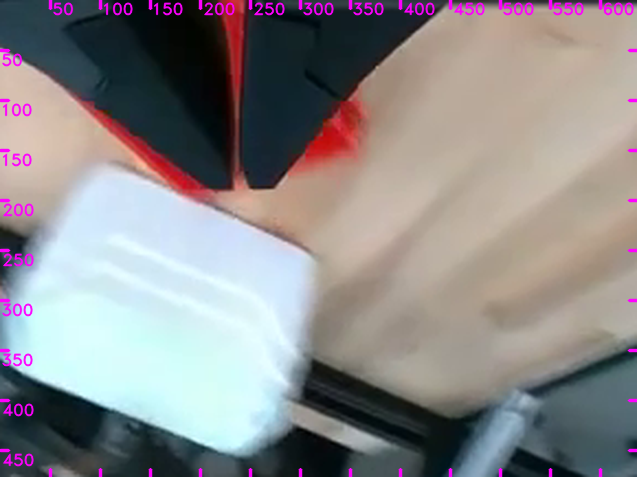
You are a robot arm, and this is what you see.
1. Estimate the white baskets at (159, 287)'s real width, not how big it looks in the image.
195 mm.
